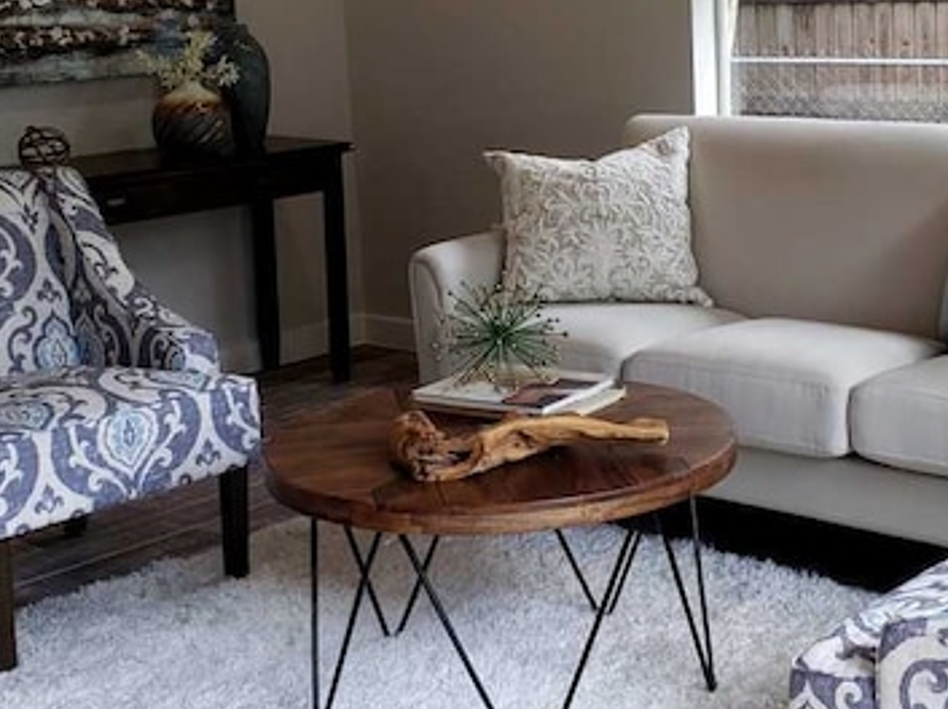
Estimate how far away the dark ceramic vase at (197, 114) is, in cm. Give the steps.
Opposite edges: (151, 119), (232, 119)
True span ≈ 23.1 cm
Span in pixels = 232 − 151 = 81 px
Focal length ≈ 1730 px
Depth = focal length × true span ÷ span in pixels = 1730 × 23.1 ÷ 81 = 493.4 cm
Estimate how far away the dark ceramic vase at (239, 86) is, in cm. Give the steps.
Opposite edges: (230, 20), (258, 151)
True span ≈ 39.0 cm
Span in pixels = √((258 − 230)² + (151 − 20)²) = 134 px
Depth = focal length × true span ÷ span in pixels = 1730 × 39.0 ÷ 134 = 503.5 cm
